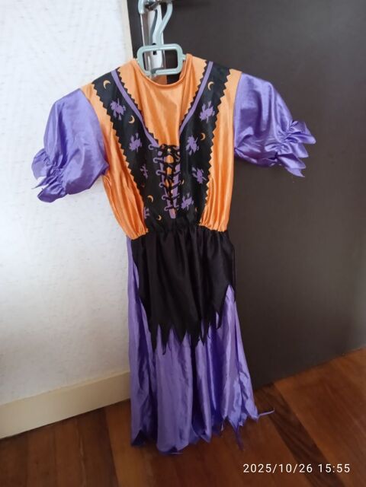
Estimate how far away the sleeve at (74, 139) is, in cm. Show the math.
Endpoints: (71, 92), (70, 195)
Real size ≈ 17.0 cm
Size in the image = sqrt((71 - 70)^2 + (195 - 92)^2) = 103 px
Focal length ≈ 400 px
Distance = focal length * real size / size in the image = 400 * 17.0 / 103 = 66.0 cm
